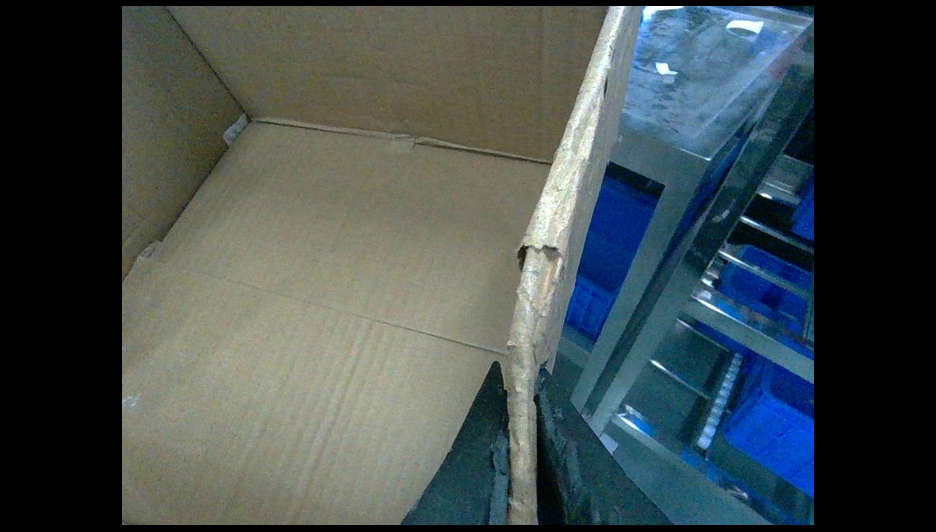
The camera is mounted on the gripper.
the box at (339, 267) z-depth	30.5 cm
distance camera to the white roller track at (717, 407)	95.9 cm
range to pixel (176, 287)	31.0 cm
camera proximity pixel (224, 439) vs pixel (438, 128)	pixel (224, 439)
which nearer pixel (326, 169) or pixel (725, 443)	pixel (326, 169)
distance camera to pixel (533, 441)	7.7 cm
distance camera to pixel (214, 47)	31.3 cm
